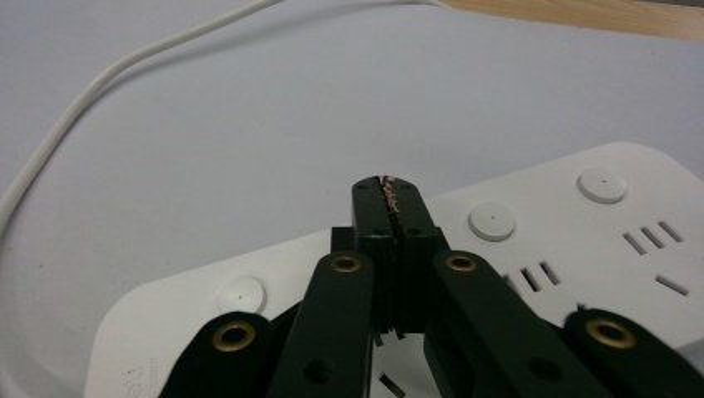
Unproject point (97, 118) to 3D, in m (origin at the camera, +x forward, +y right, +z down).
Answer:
(0.228, -0.162, -0.051)

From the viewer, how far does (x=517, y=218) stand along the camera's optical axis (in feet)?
0.394

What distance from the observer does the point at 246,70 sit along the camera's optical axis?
0.812ft

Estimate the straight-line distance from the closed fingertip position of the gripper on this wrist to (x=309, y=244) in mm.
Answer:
26

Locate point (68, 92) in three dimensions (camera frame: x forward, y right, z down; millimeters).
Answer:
(255, -201, -76)

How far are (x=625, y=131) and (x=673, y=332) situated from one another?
0.407ft

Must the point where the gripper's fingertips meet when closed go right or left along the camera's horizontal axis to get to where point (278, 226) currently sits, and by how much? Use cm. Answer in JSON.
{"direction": "left", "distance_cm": 4.2}

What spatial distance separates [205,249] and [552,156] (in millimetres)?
170

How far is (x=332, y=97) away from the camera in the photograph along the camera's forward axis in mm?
221

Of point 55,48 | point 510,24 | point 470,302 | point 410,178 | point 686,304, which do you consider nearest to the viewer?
point 470,302

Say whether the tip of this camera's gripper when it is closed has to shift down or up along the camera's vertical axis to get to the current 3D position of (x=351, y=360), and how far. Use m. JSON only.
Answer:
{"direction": "down", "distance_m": 0.016}

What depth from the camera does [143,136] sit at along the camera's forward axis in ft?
0.701

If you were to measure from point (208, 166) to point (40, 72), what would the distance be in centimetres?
20.1

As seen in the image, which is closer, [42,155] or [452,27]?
[42,155]

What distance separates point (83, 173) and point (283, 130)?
0.369 feet

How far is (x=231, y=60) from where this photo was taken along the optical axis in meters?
0.257

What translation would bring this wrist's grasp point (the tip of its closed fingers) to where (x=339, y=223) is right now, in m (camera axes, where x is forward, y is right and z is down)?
(0.050, -0.014, 0.004)

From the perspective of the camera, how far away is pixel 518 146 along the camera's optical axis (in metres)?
0.182

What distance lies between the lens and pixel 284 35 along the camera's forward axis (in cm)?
27.3

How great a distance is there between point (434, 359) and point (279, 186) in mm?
125

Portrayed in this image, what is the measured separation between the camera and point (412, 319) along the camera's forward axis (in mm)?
80

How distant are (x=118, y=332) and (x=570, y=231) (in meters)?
0.144

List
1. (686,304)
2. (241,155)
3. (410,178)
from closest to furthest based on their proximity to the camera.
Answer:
(686,304) < (410,178) < (241,155)

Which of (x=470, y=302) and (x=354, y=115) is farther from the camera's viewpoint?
(x=354, y=115)

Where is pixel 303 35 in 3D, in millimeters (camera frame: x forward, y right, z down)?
(270, -36, -123)

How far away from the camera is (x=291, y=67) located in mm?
245

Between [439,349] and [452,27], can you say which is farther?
[452,27]
